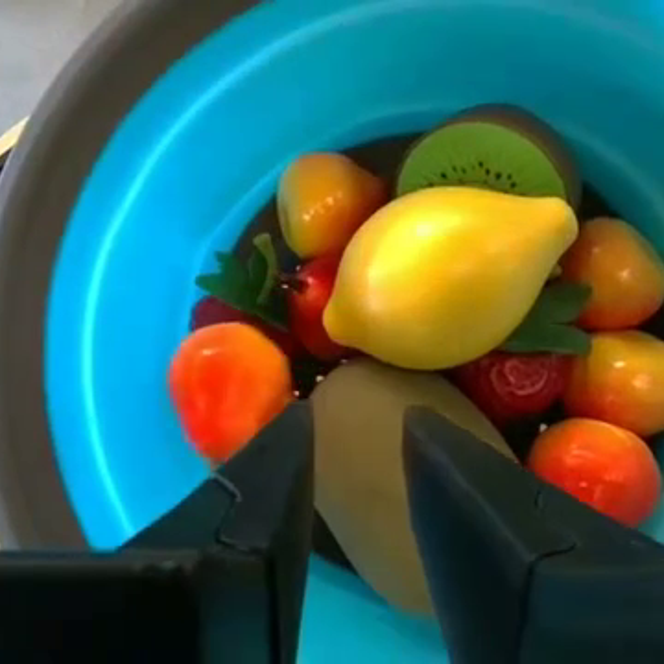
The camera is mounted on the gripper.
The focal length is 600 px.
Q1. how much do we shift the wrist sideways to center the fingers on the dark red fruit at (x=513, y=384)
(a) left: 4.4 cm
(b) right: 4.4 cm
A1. (b) right: 4.4 cm

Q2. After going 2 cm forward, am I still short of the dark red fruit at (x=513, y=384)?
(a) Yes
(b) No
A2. (a) Yes

